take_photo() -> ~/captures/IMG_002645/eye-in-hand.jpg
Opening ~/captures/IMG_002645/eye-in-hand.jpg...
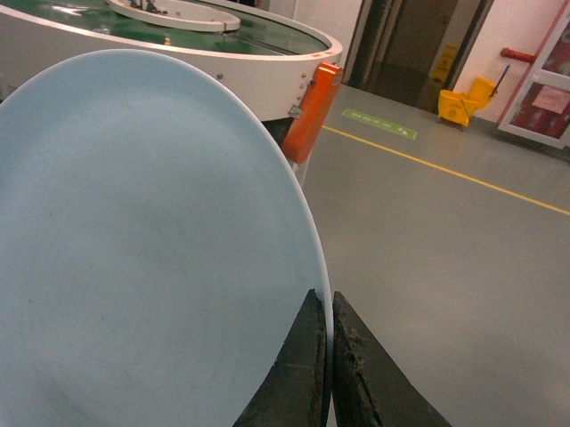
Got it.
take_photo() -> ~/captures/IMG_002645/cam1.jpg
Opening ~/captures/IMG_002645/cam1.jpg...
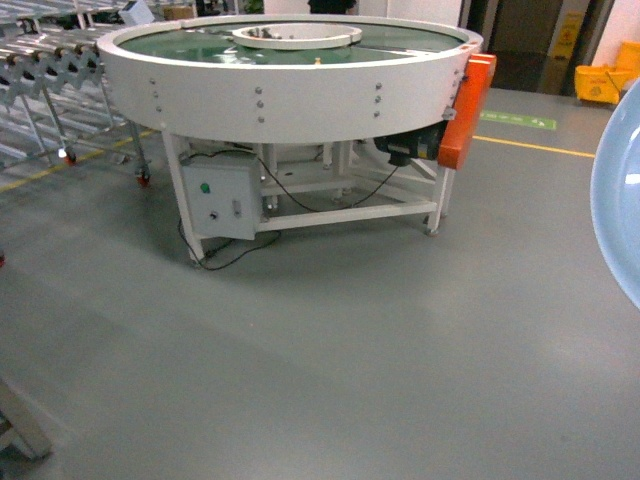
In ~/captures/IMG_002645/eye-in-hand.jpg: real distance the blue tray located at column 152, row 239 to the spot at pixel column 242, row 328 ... 4.8cm
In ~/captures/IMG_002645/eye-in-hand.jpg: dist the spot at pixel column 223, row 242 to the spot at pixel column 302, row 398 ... 6.6cm
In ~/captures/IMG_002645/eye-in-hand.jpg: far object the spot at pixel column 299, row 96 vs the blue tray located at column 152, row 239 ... the spot at pixel column 299, row 96
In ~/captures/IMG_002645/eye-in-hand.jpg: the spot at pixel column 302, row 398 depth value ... 6.3cm
